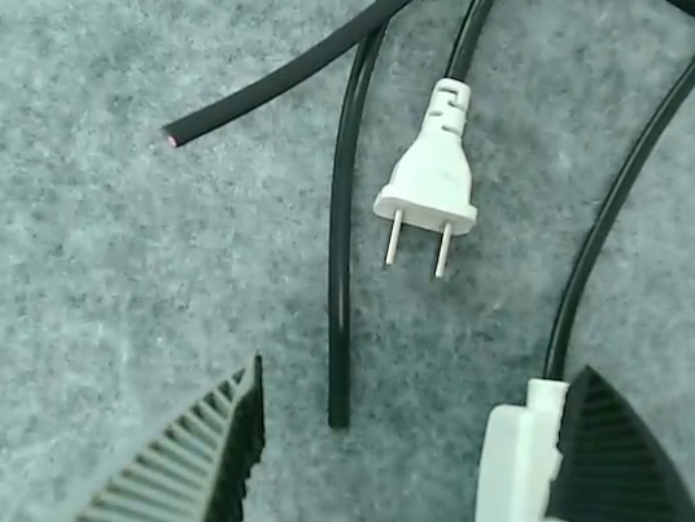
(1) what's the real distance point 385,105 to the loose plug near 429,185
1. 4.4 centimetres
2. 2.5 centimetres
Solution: 2.
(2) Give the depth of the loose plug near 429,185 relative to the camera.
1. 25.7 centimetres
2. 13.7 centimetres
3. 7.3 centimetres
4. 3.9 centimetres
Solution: 2.
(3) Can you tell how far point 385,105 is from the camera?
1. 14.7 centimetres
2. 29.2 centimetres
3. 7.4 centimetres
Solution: 1.
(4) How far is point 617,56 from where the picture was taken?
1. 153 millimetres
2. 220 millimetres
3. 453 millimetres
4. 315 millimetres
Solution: 1.
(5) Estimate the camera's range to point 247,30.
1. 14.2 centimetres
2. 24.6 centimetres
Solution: 1.
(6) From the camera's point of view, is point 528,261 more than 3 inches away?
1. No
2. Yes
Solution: 2.
